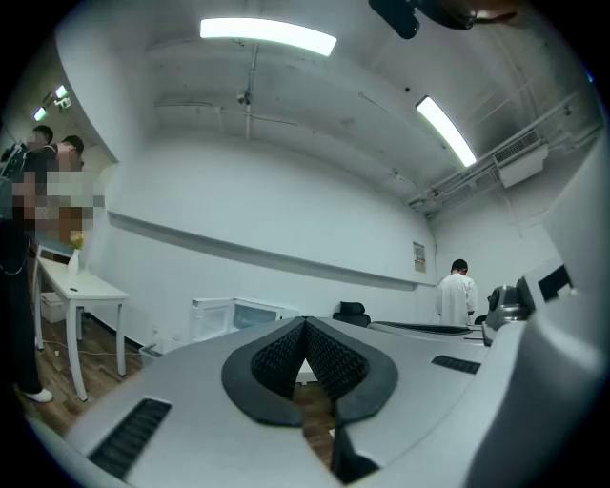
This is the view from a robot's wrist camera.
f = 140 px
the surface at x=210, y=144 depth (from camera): 62.0 inches
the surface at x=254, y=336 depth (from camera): 2.9 inches
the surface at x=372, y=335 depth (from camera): 2.9 inches
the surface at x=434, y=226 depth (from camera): 102.0 inches
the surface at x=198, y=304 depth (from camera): 20.3 inches
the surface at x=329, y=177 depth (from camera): 79.0 inches
